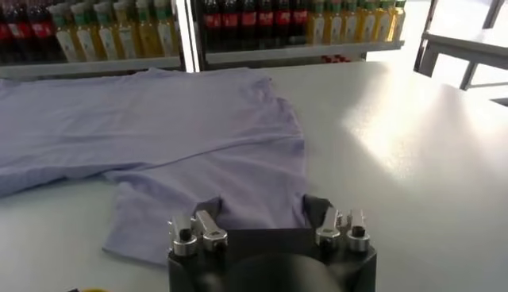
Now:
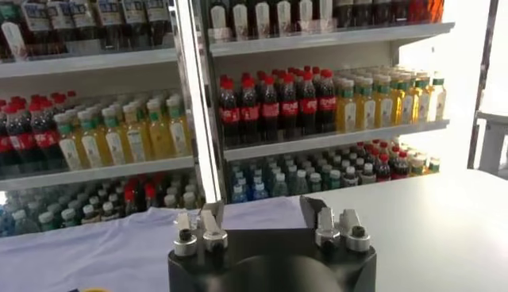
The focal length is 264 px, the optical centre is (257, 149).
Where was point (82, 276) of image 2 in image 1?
[113, 94]
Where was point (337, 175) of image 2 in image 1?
hidden
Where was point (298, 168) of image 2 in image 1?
hidden
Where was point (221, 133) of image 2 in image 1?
[203, 37]
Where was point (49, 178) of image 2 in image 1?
[51, 68]
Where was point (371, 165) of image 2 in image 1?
hidden
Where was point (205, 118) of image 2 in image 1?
[189, 19]
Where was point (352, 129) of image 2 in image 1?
[320, 43]
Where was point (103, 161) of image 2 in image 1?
[98, 56]
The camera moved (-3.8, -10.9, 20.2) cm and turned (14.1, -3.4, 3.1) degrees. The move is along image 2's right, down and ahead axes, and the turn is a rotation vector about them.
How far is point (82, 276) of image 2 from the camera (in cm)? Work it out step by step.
Match in image 1: (113, 94)
Lens distortion: small
Corrected for the turn = (113, 94) rotated by (-14.1, 3.4, -3.1) degrees = (134, 167)
Shift in y = 167 − 276 = -109 px
Pixels from centre = 167 − 149 = 18 px
Depth = (focal length × move down − pixels from centre × move ahead) ÷ shift = (264 × (-10.9) − 18 × 20.2) ÷ (-109) = (-2877.6 − 363.6) ÷ (-109) = -3241.2 ÷ (-109) = 29.7 cm
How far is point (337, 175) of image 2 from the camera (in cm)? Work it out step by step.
Match in image 1: hidden, so can't triangulate
Depth ≈ 100.3 cm
